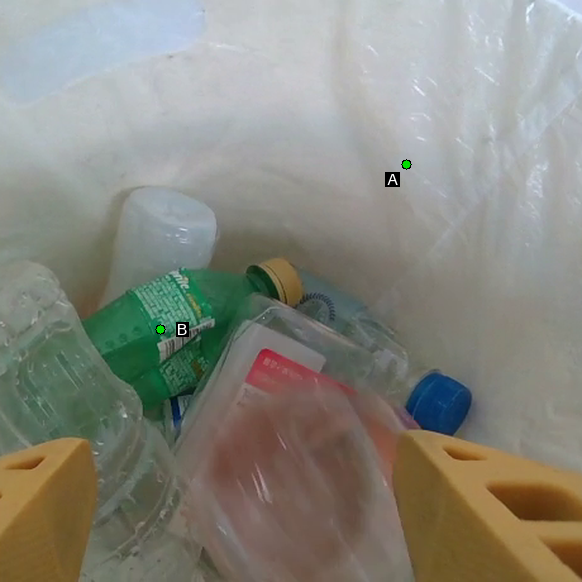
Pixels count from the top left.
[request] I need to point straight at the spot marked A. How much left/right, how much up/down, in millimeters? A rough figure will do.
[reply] 78 millimetres right and 17 millimetres up to line up with the spot marked A.
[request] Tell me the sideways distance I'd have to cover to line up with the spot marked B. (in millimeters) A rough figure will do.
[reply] About 37 millimetres left.
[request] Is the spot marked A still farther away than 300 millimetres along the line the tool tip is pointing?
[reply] No
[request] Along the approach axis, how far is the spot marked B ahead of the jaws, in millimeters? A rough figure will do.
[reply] Roughly 124 millimetres ahead of the tips.
